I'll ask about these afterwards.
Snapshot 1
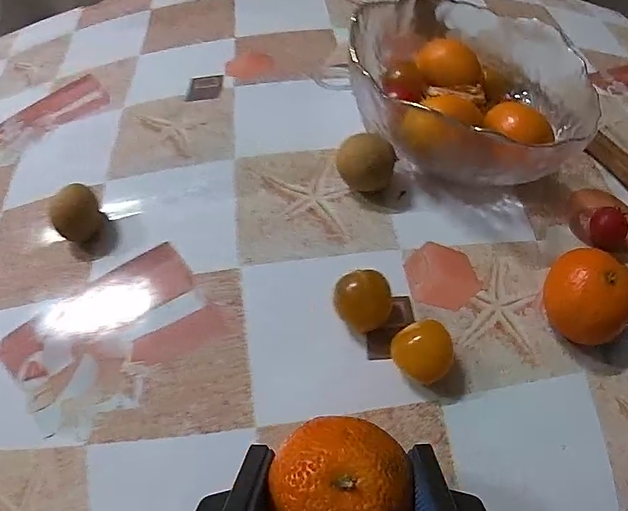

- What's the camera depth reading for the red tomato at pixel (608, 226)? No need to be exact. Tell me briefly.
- Somewhere near 179 mm.
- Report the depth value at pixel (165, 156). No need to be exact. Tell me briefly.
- Depth: 216 mm.
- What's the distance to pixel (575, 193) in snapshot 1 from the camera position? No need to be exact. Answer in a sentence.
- Pixel (575, 193) in snapshot 1 sits about 207 mm away.
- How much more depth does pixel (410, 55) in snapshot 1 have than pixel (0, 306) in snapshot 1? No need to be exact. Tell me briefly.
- Approximately 59 mm.
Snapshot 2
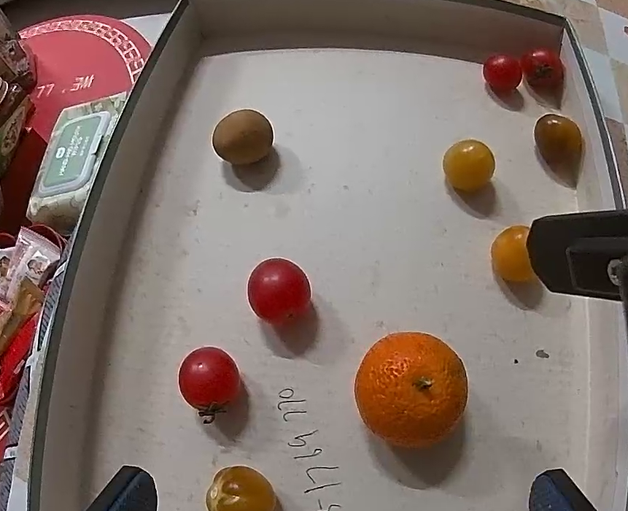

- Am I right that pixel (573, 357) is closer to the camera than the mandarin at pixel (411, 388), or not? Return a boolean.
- false
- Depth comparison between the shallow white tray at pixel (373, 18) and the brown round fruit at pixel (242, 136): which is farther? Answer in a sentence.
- The shallow white tray is more distant.
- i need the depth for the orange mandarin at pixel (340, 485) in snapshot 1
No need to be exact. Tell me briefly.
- Close to 88 mm.
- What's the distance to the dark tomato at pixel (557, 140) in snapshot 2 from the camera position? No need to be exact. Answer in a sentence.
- I'd estimate 181 mm.
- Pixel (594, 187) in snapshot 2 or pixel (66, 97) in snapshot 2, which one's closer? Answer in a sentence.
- Pixel (594, 187) in snapshot 2 sits closer.
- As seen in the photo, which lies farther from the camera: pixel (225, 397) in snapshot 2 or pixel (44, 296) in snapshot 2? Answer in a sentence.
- Pixel (44, 296) in snapshot 2 sits farther back.
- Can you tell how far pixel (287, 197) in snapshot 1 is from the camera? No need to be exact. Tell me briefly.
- Looks like 199 mm.
